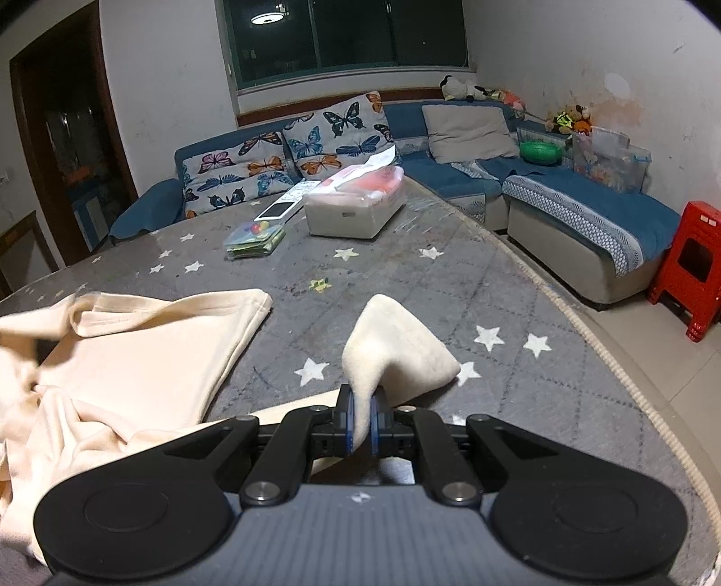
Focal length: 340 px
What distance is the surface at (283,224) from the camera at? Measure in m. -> 0.409 m
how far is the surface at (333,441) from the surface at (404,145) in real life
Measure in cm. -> 216.2 cm
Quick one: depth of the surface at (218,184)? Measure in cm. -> 160.7 cm
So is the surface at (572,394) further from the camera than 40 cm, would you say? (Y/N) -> N
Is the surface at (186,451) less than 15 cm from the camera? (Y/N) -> Y
